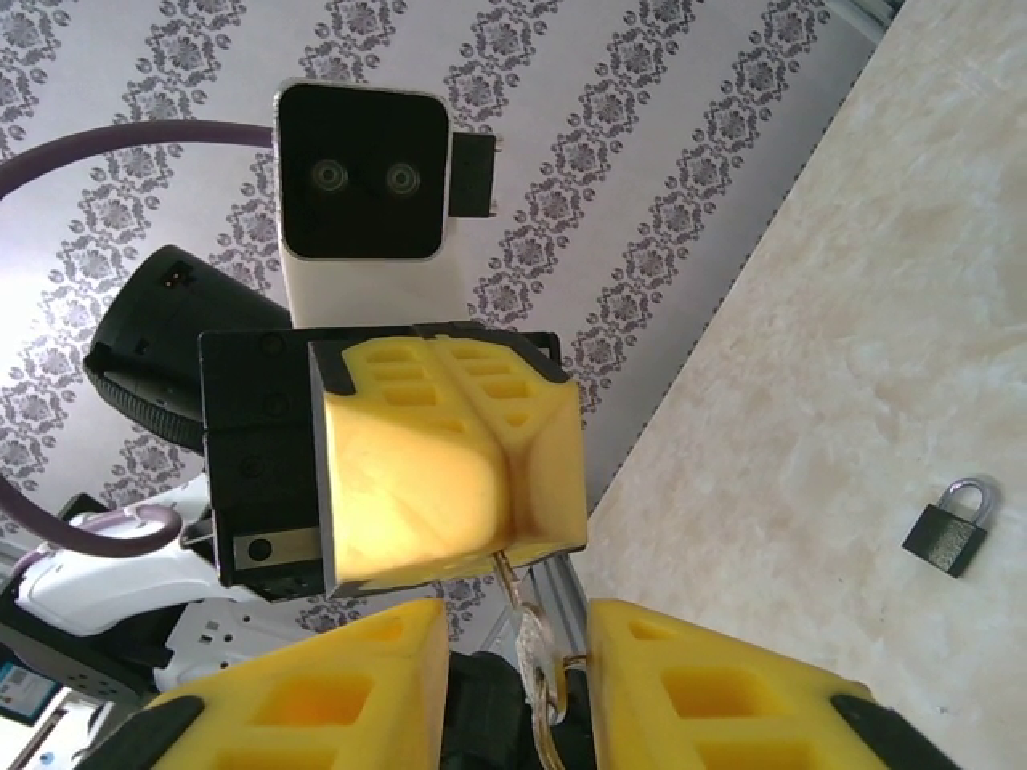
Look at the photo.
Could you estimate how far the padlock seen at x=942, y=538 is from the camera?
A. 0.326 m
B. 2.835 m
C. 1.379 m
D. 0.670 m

A

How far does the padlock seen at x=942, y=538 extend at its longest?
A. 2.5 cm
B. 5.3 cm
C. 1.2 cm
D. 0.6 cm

B

